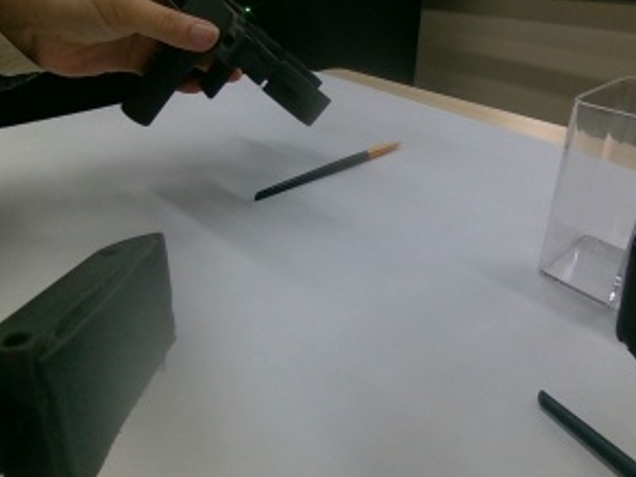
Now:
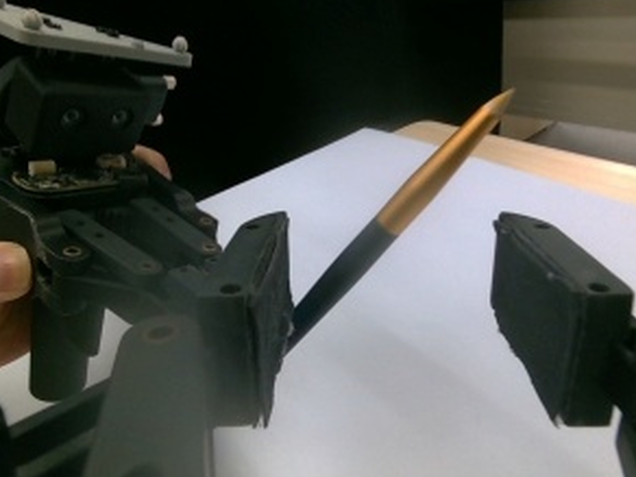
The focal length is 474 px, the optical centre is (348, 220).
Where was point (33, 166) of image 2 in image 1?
moved
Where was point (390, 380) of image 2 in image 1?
[285, 221]
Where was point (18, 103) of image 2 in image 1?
moved
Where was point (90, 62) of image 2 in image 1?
moved
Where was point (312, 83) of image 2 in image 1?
hidden
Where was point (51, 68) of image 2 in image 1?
moved
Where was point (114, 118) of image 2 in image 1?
moved
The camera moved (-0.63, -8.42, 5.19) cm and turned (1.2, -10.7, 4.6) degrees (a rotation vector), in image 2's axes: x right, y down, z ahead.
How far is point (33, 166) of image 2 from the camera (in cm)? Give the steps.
Match in image 1: it moved, so can't triangulate
Depth ~ 16.7 cm
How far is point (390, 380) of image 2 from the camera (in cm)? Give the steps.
Match in image 1: (285, 221)
Lens distortion: small
With the camera's turn undone = (285, 221) rotated by (-1.2, 10.7, -4.6) degrees = (374, 232)
Shift in y = 232 - 380 = -148 px
Pixels from centre = 232 - 220 = 12 px
Depth = (focal length * move down - pixels from centre * move ahead) / shift = (474 * (-8.42) - 12 * 5.19) / (-148) = (-3991.08 - 62.28) / (-148) = -4053.36 / (-148) = 27.4 cm
